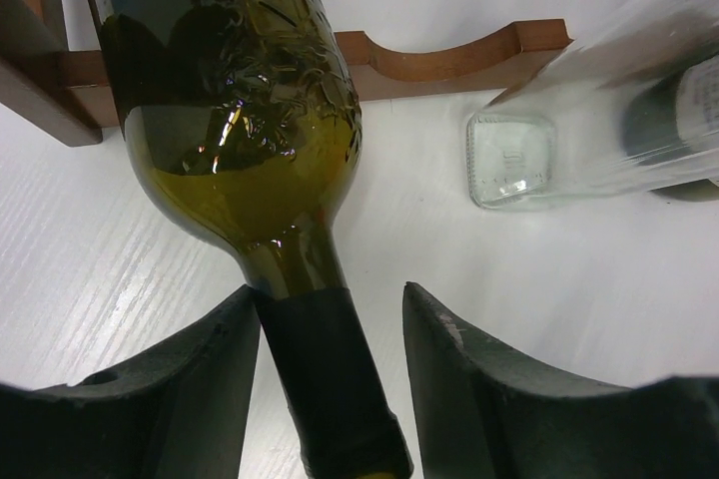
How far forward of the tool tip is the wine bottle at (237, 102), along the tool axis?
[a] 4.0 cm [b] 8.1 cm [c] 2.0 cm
c

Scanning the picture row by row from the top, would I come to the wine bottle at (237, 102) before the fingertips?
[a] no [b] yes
b

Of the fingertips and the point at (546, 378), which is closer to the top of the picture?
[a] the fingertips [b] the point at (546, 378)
a

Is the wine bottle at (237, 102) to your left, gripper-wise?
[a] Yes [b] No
a

